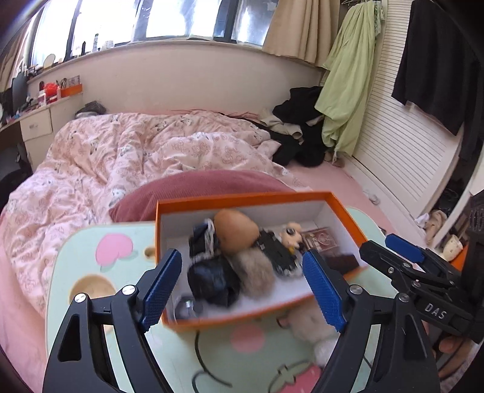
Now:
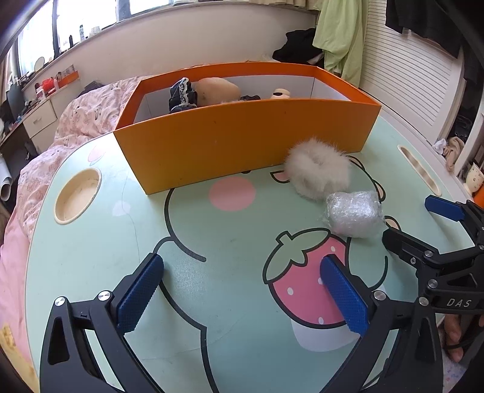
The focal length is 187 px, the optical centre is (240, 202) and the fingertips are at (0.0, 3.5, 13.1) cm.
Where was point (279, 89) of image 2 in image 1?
[291, 224]
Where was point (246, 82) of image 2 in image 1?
[262, 213]
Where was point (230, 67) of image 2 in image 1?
[249, 199]
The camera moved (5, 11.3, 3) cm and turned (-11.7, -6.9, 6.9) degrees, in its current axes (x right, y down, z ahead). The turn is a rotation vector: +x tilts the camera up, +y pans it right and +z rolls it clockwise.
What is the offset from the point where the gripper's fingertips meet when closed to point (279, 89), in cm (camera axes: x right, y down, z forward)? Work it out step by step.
Match in image 1: (291, 224)
Lens distortion: too large to triangulate
Depth by eye ~ 19.7 cm
Right of the camera ~ 4.8 cm
Down from the camera ~ -14.0 cm
Offset = (right, down, depth) - fingertips = (4.8, -14.0, 19.7) - (0.0, 3.5, 13.1) = (4.8, -17.5, 6.6) cm
Between the fingers? no
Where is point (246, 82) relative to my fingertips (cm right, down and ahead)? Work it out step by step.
Match in image 1: (262, 213)
Lens distortion: too large to triangulate
Depth by eye ~ 20.3 cm
Right of the camera ~ 0.7 cm
Down from the camera ~ -15.3 cm
Offset = (right, down, depth) - fingertips = (0.7, -15.3, 20.3) - (0.0, 3.5, 13.1) = (0.7, -18.8, 7.2) cm
Between the fingers? no
